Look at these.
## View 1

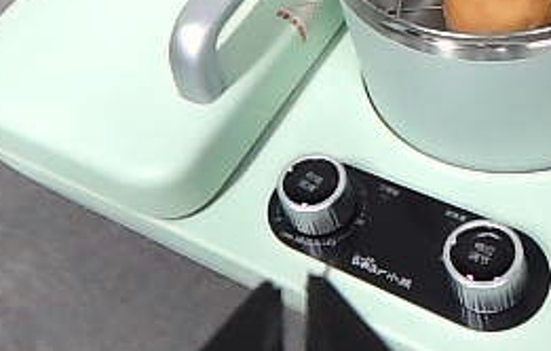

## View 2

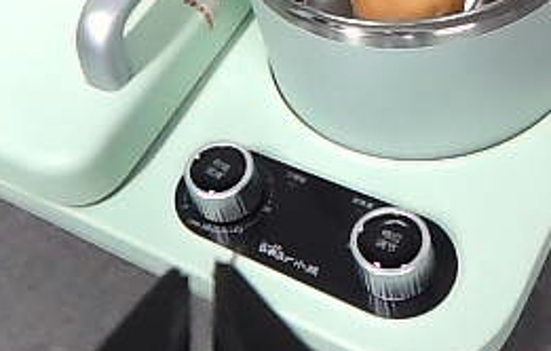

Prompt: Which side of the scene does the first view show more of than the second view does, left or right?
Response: left

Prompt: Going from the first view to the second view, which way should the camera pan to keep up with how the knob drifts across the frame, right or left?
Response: left

